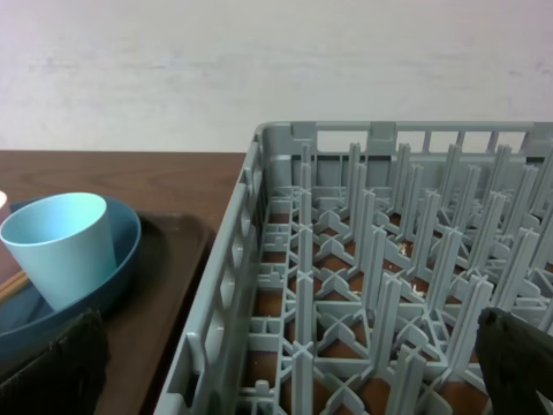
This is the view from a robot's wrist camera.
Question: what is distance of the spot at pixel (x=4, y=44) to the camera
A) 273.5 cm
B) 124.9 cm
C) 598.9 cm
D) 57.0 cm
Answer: D

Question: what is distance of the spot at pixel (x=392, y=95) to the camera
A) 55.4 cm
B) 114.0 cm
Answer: A

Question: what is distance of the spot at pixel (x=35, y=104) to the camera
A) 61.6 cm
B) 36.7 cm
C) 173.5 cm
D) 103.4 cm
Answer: A

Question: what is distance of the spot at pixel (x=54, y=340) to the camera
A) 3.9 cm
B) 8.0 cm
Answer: B

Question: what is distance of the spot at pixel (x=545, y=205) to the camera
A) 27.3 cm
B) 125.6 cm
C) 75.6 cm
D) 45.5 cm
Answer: D

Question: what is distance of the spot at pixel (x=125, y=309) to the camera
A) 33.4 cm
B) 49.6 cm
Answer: A

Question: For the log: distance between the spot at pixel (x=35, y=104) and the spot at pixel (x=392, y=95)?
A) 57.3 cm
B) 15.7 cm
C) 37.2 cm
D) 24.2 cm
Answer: A

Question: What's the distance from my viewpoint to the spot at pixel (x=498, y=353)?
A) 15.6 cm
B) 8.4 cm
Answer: B

